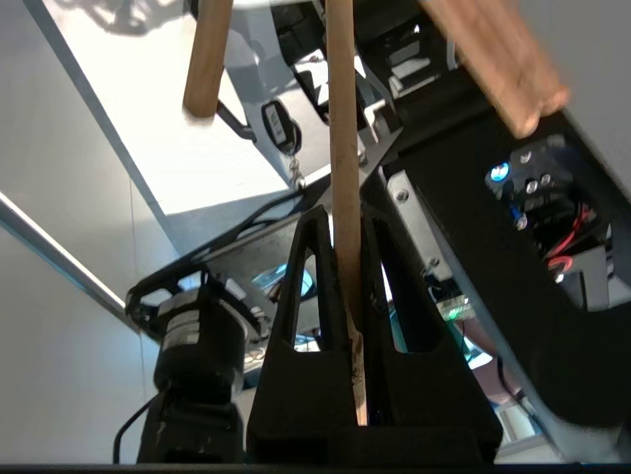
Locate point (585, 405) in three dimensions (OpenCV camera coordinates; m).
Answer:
(0.121, 0.076, 0.193)

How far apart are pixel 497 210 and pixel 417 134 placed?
106 mm

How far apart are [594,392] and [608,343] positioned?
0.082ft

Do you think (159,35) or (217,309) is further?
(159,35)

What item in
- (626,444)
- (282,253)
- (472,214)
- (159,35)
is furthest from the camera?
(159,35)

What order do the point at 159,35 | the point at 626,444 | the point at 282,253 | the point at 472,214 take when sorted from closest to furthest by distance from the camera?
the point at 626,444 < the point at 472,214 < the point at 282,253 < the point at 159,35

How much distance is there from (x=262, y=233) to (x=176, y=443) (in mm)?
191

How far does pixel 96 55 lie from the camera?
76.9 cm

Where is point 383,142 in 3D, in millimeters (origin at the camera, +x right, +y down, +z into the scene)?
(60, -85, 386)

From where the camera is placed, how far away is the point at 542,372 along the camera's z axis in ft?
0.693

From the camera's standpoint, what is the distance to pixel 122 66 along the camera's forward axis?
0.798 metres

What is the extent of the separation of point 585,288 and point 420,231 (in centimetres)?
15.2

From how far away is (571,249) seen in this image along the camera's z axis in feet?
1.230

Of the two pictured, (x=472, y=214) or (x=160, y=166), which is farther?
(x=160, y=166)

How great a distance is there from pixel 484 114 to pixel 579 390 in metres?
0.223

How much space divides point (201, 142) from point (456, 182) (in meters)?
0.800

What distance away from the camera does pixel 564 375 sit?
205 mm

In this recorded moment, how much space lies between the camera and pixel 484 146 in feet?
1.072

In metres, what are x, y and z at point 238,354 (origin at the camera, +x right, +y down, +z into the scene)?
(-0.077, 0.116, 0.422)

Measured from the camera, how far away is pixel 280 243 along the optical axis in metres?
0.400

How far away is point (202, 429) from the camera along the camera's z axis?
362 mm

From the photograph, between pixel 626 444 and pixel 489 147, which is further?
pixel 489 147

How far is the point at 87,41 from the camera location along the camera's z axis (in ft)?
2.439
